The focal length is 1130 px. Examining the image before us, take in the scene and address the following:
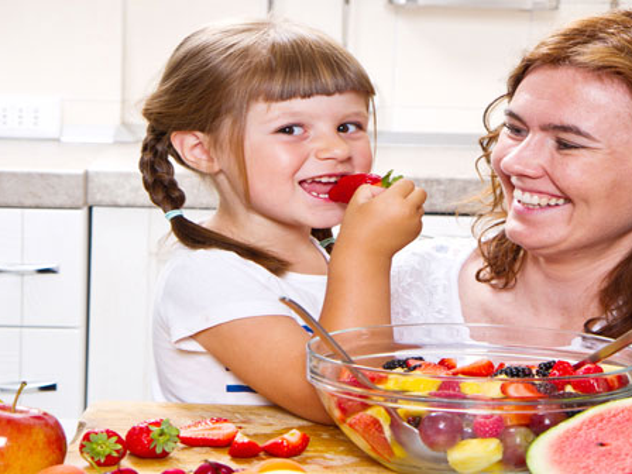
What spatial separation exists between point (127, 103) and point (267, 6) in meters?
0.49

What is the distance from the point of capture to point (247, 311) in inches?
55.4

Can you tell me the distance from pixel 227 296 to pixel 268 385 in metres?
0.16

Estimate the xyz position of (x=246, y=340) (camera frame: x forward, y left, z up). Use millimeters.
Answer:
(1403, 86, -128)

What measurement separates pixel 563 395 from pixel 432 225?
1650mm

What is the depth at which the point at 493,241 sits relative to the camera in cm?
180

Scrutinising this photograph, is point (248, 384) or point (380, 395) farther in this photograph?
point (248, 384)

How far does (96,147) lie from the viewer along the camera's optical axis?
3.09 m

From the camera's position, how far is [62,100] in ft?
10.5

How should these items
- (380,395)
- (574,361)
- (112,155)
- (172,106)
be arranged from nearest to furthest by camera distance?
1. (380,395)
2. (574,361)
3. (172,106)
4. (112,155)

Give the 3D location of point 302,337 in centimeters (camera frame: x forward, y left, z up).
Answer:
(138, 2, -12)

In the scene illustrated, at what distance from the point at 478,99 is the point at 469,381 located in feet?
8.14

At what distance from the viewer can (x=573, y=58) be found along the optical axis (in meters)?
1.56

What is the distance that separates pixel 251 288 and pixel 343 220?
161mm

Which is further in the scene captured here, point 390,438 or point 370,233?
point 370,233

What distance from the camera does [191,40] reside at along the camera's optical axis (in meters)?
1.75

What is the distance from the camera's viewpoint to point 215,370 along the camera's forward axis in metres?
1.54

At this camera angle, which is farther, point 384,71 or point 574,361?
point 384,71

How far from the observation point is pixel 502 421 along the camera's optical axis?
3.22ft

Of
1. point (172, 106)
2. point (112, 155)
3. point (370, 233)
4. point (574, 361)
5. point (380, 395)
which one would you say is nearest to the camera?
point (380, 395)

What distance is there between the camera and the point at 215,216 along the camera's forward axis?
1.75 m

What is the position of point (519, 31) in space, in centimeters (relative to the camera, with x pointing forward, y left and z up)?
(333, -60, 61)

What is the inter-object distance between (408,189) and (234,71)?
1.01 ft
